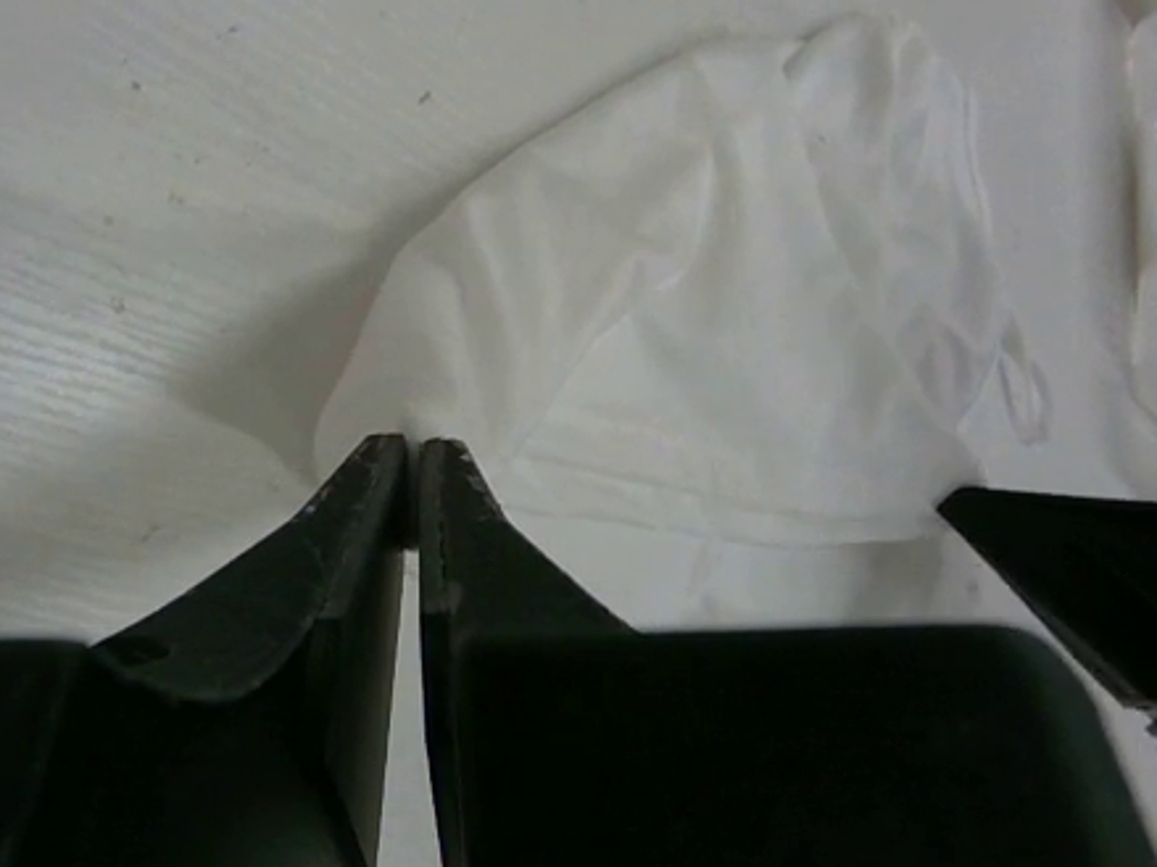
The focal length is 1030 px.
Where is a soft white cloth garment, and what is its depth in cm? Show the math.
Position in the image: (715, 317)
Opposite edges: (618, 89), (698, 532)
Apparent size = √((698 − 618)² + (532 − 89)²) = 450 px
Real size ≈ 13.6 cm
Distance = focal length × real size ÷ apparent size = 1030 × 13.6 ÷ 450 = 31.1 cm
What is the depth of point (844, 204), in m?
0.39
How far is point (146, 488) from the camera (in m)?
0.20
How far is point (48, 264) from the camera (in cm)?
19.5
